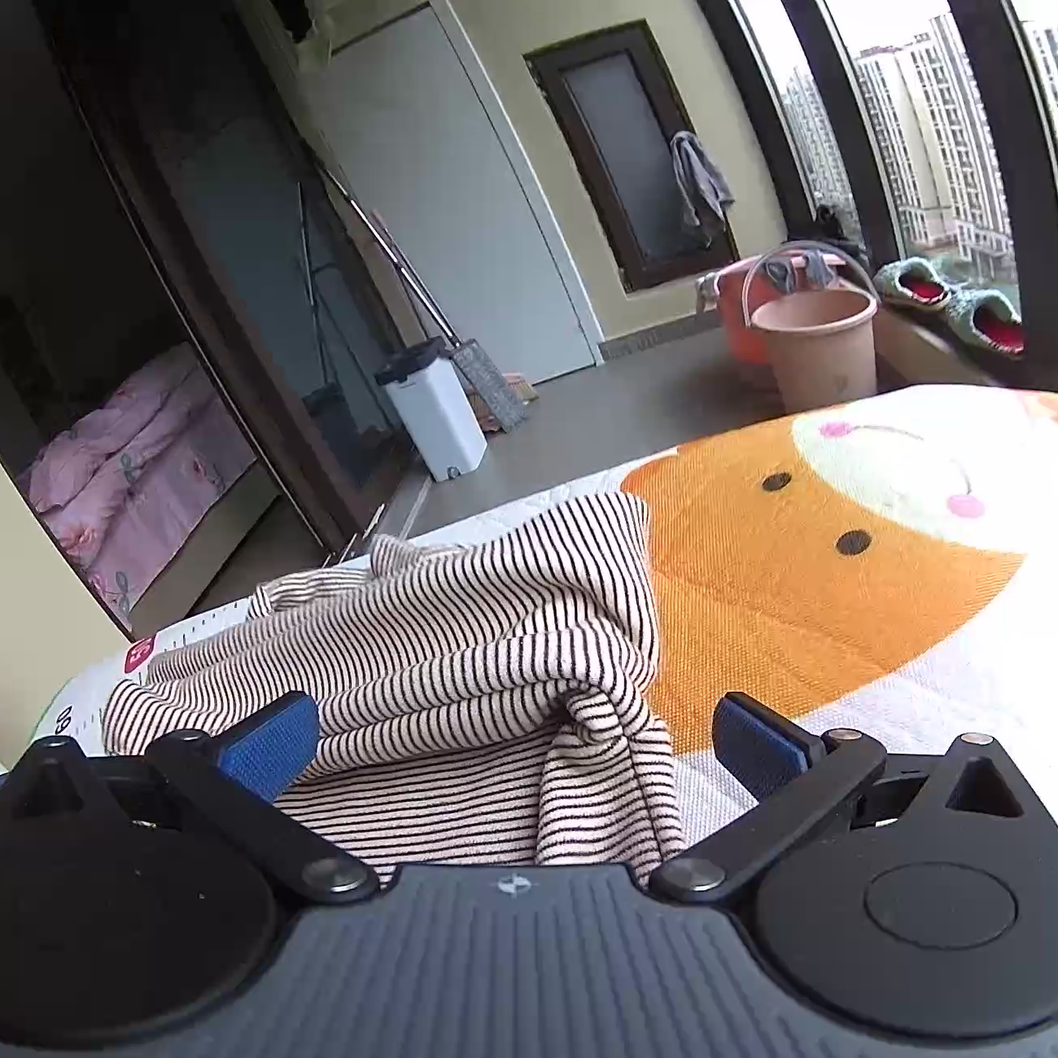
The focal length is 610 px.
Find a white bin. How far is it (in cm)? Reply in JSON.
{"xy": [423, 387], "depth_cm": 172.4}
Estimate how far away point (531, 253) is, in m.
2.006
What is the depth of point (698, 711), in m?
0.192
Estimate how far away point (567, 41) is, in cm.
153.1
